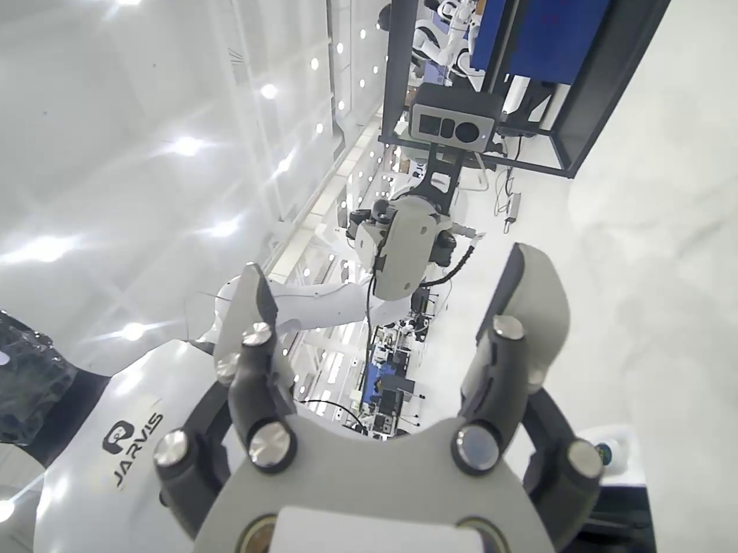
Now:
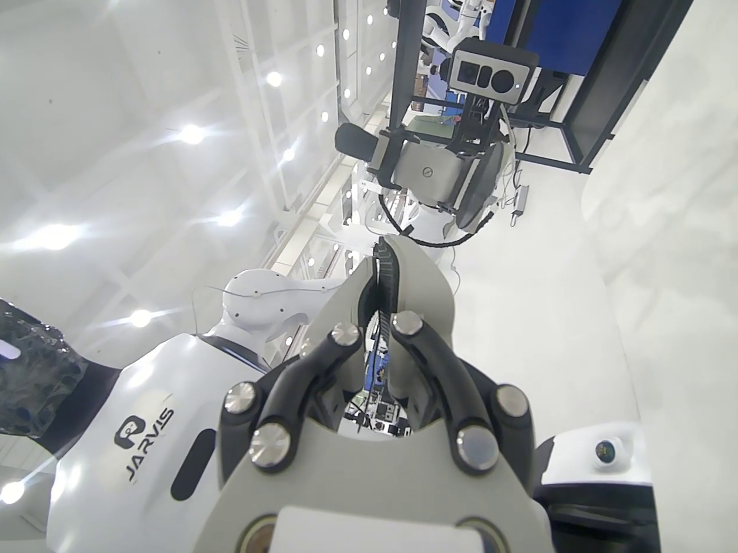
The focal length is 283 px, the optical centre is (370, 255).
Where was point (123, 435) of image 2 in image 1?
[111, 440]
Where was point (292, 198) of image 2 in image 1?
[287, 208]
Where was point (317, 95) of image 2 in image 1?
[312, 108]
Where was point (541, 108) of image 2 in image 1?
[530, 118]
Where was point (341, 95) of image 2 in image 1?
[336, 107]
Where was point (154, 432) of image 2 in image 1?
[143, 437]
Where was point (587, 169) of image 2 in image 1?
[574, 176]
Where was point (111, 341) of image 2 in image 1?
[103, 354]
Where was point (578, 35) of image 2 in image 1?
[563, 46]
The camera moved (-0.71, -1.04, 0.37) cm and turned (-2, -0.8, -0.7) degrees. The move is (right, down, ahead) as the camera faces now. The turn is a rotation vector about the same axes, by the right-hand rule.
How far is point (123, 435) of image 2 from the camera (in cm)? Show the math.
Same point in image 1: (111, 440)
Lens distortion: too large to triangulate
Depth by eye ≈ 28.3 cm
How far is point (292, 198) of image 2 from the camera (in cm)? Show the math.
Same point in image 1: (287, 208)
Lens distortion: small
With the camera's turn undone = (287, 208) rotated by (2, 0.8, 0.7) degrees = (291, 197)
Parallax in x = 291 - 292 = -1 px, too small to triangulate
Depth by eye ≈ 588.0 cm
